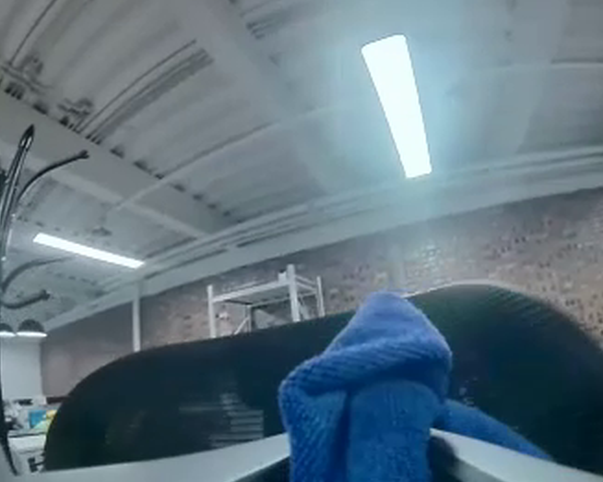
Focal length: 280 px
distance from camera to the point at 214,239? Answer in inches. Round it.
About 131 in.
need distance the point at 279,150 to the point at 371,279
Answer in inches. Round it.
About 61 in.
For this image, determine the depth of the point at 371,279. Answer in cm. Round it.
About 279 cm.
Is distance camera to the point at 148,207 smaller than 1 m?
No.
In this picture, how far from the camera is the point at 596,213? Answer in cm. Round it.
About 183 cm.
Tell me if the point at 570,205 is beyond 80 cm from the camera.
Yes.
